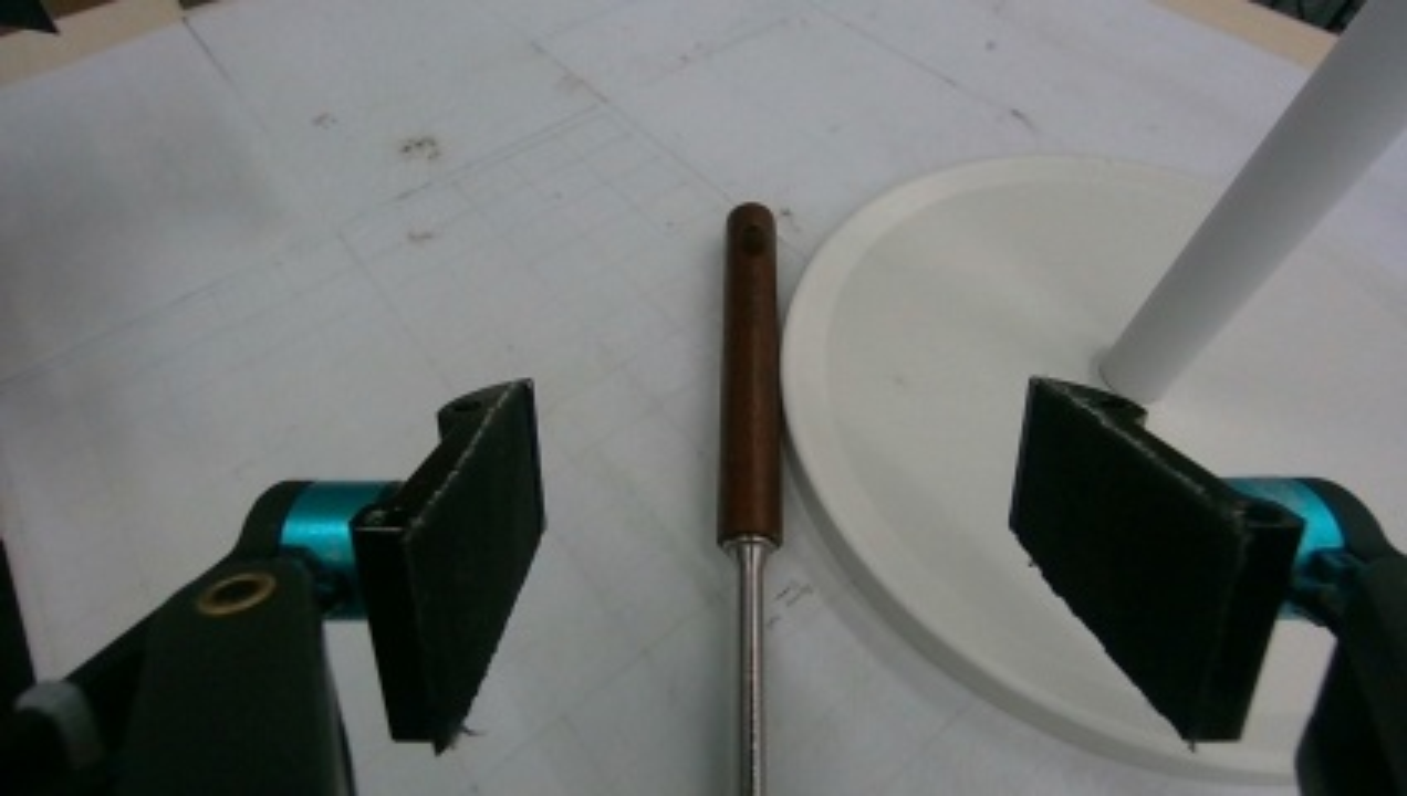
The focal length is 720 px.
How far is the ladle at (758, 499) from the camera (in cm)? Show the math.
Real size ~ 1.7 cm
Opposite edges: (718, 499), (781, 499)
Size in pixels = 781 - 718 = 63 px
Depth = focal length * real size / size in pixels = 720 * 1.7 / 63 = 19.4 cm
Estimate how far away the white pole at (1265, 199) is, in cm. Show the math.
Real size ~ 1.9 cm
Opposite edges: (1236, 178), (1308, 232)
Size in pixels = sqrt((1308 - 1236)**2 + (232 - 178)**2) = 90 px
Depth = focal length * real size / size in pixels = 720 * 1.9 / 90 = 15.2 cm
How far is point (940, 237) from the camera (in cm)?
24.6
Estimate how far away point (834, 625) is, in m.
0.182
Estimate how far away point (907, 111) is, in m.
0.307
